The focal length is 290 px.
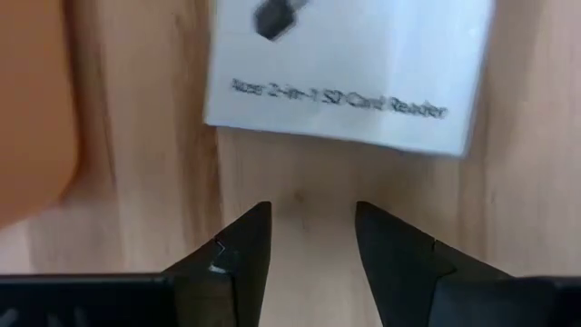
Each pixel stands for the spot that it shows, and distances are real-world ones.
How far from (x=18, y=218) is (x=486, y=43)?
6.72 inches

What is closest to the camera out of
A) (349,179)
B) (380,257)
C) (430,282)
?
(430,282)

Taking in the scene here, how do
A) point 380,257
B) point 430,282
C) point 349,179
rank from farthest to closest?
1. point 349,179
2. point 380,257
3. point 430,282

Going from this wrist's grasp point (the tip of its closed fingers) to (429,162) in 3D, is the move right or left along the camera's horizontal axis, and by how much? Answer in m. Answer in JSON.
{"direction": "right", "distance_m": 0.040}

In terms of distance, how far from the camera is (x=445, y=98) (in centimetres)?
10.2

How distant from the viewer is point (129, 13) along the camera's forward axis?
113 mm

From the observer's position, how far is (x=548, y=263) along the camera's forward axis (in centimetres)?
10.6

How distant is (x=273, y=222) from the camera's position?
11.5 cm

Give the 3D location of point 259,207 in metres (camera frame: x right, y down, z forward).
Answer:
(-0.011, 0.014, 0.098)

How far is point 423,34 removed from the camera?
0.101 m

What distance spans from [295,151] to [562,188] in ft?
0.315

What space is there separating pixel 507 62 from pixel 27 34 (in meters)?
0.164

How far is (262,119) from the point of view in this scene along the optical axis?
112 mm

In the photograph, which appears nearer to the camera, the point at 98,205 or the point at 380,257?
the point at 380,257

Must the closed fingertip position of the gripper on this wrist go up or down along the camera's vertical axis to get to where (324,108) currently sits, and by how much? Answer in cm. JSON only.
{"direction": "up", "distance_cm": 4.0}

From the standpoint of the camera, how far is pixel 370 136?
107mm

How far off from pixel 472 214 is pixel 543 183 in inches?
1.03

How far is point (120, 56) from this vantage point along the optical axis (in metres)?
0.115

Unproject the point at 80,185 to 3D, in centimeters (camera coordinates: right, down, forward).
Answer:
(-8.9, 0.8, 12.2)

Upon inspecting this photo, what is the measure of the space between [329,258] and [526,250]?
0.236 feet

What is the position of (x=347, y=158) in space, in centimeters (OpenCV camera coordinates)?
(2.0, -0.3, 11.0)

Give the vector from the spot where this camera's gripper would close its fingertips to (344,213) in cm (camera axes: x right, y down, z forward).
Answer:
(1.0, -0.1, 0.2)

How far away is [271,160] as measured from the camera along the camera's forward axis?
11.3 cm

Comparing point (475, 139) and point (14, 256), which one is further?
point (14, 256)

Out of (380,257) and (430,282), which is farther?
(380,257)

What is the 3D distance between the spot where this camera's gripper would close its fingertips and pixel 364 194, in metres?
0.019

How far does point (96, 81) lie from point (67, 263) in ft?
0.261
